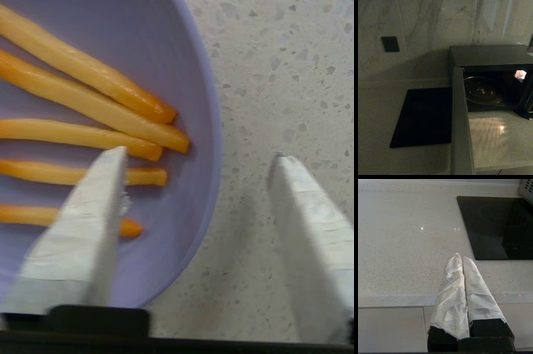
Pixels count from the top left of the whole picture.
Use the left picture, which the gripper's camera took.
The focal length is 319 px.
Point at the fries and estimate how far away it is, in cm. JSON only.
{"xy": [72, 100], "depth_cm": 14.0}
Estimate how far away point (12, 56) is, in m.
0.142
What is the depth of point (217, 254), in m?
0.158
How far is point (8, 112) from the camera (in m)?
0.156
